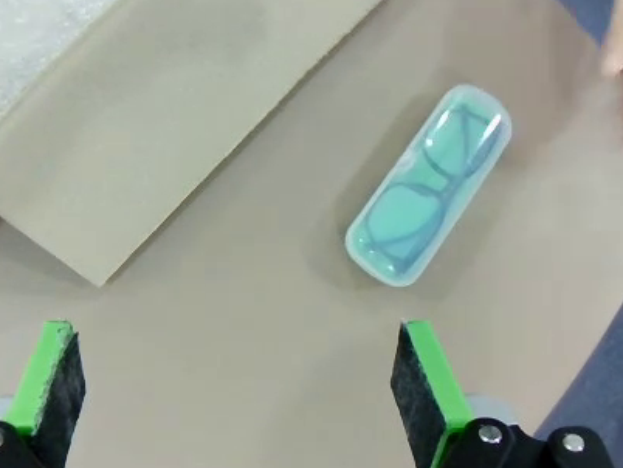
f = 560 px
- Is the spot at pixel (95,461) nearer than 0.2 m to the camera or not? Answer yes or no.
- No.
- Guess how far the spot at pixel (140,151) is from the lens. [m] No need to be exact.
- 0.33 m.
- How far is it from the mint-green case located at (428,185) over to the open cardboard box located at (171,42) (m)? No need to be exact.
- 0.20 m.
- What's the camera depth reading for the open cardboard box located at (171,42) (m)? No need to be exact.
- 0.31 m.
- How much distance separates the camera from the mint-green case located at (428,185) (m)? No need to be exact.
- 0.39 m.
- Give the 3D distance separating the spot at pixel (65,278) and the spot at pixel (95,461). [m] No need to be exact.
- 0.14 m.
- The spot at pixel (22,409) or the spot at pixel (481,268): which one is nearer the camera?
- The spot at pixel (22,409).
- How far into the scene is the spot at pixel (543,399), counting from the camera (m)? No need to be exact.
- 0.42 m.
